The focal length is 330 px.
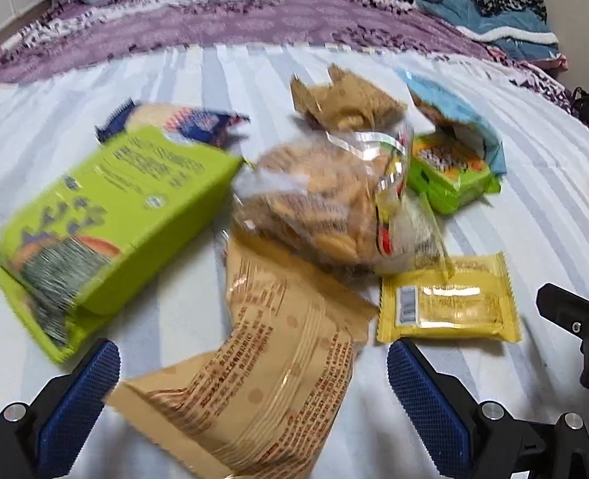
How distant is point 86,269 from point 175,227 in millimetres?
47

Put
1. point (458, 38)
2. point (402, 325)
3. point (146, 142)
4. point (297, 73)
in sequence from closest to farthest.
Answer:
point (402, 325)
point (146, 142)
point (297, 73)
point (458, 38)

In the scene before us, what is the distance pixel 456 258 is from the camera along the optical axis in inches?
6.79

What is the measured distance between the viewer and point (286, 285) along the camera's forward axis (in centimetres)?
13.8

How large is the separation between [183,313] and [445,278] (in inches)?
5.35

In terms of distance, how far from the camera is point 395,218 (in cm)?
14.6

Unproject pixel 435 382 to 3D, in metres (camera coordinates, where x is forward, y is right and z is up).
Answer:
(0.083, 0.041, -0.040)

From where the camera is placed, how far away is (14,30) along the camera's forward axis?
0.651 metres

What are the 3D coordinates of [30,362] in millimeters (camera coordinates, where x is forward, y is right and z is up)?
(122, -132, -63)

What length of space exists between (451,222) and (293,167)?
4.74 inches

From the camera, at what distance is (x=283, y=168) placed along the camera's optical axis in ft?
0.509

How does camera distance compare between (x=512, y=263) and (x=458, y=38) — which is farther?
(x=458, y=38)

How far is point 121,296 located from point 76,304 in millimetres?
27

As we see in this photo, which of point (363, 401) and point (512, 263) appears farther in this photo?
point (512, 263)

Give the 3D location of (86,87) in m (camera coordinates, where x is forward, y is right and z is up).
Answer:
(0.429, -0.332, 0.256)

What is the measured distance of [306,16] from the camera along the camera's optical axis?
0.754 m

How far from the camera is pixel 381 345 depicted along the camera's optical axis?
0.151m

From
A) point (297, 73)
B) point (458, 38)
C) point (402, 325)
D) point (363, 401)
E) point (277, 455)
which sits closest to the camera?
point (277, 455)

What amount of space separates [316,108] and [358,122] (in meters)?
0.032

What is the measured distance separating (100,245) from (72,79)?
1.785 ft

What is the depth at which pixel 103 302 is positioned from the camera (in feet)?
0.421

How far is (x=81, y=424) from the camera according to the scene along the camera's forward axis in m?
0.067

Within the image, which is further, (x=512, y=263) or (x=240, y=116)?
(x=240, y=116)
